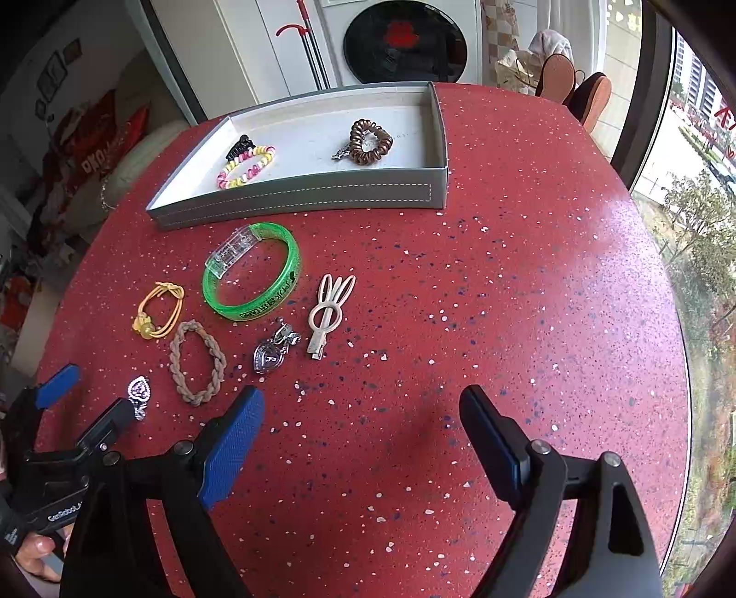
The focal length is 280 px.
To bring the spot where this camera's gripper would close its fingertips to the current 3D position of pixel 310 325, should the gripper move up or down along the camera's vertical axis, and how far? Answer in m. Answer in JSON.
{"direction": "up", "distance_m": 0.030}

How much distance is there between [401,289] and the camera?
0.539ft

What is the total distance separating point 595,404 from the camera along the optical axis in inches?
4.33

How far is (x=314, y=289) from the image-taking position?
0.175 meters

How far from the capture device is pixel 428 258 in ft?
0.561

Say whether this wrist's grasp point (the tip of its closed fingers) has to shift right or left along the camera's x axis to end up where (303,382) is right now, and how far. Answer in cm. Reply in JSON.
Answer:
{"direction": "left", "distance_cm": 3.2}

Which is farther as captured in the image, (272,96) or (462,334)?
(272,96)

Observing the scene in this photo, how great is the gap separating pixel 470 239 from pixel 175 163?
48.0 cm

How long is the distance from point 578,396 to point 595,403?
0.013 meters

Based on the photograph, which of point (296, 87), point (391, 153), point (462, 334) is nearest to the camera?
point (462, 334)

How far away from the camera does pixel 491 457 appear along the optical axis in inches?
3.06

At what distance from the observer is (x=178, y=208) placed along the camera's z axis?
212 mm

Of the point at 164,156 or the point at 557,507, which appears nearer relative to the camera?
the point at 557,507

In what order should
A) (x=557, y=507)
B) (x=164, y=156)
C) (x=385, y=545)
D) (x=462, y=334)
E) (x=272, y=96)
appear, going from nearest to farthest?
(x=557, y=507), (x=385, y=545), (x=462, y=334), (x=164, y=156), (x=272, y=96)

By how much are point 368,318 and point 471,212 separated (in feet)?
0.358

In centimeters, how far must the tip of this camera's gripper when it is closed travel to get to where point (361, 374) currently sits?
1.7

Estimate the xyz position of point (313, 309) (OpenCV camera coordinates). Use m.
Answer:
(-0.026, -0.002, 0.161)

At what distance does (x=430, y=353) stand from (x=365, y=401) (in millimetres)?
42

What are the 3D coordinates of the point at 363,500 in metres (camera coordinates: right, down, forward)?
(0.002, 0.090, 0.116)

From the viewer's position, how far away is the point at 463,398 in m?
0.109

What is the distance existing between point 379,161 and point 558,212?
0.156 meters

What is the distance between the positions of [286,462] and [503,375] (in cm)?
12.1

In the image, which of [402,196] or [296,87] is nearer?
[402,196]

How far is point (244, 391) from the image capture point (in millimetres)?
107

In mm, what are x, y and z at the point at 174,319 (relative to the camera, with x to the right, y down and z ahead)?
(-145, 4, 187)

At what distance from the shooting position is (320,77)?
2.524ft

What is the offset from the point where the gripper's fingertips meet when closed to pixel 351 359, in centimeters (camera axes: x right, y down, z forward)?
(-0.6, -1.2, 2.1)
